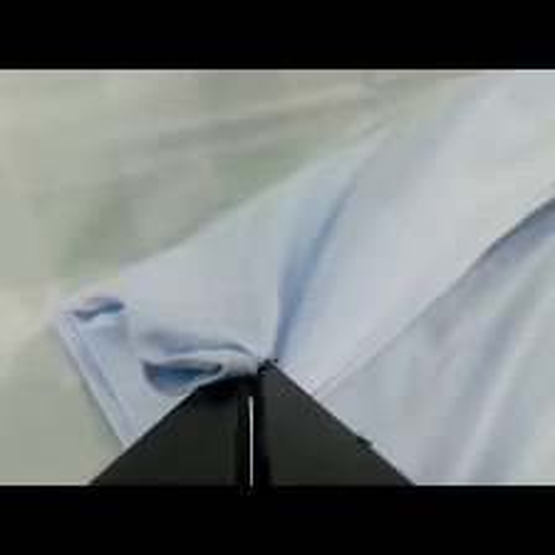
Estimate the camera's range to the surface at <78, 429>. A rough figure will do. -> Roughly 254 millimeters
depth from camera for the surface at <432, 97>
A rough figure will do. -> Roughly 295 millimeters
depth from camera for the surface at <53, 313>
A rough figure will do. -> Roughly 247 millimeters
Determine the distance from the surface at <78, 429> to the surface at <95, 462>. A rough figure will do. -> Roughly 17 millimeters
